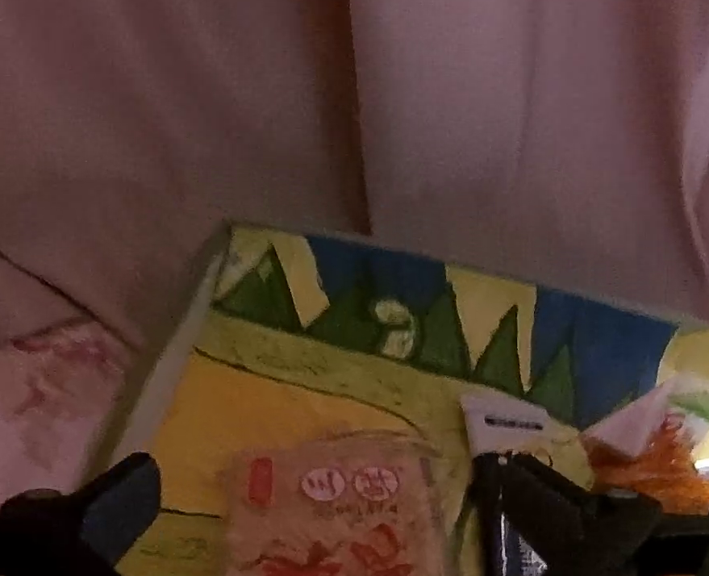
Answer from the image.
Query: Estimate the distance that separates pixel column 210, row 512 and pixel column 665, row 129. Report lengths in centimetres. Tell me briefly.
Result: I'd say 34.9 cm.
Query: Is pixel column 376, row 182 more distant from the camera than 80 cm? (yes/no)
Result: no
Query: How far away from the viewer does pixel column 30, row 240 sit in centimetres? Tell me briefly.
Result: It's roughly 28.3 cm from the lens.
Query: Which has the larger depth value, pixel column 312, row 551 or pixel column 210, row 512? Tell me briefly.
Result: That would be pixel column 210, row 512.
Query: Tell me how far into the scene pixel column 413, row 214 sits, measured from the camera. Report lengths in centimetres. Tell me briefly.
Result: 37.1 cm.
